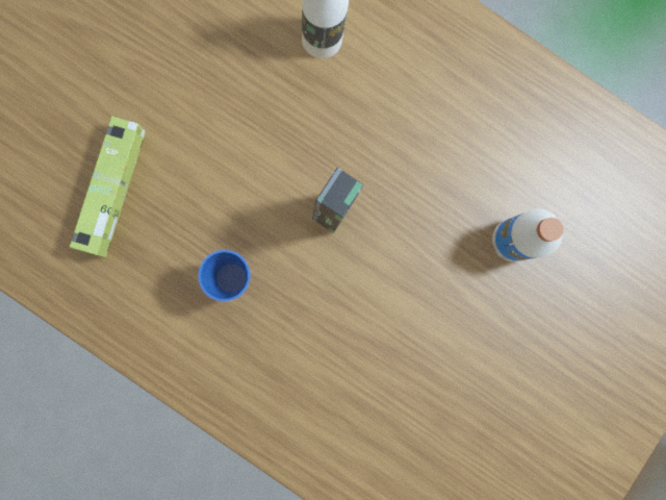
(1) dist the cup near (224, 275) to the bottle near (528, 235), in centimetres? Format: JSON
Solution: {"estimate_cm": 42.2}
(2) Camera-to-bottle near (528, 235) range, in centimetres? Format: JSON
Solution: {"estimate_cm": 89.5}
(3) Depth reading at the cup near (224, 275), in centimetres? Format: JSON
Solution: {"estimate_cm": 99.0}
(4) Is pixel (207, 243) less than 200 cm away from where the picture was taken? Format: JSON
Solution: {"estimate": true}
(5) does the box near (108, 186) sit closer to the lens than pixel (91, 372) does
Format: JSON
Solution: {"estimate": true}
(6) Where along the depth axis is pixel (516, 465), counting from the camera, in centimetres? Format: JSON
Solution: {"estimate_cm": 99.6}
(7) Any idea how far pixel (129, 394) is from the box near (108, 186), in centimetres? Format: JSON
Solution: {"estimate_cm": 103.8}
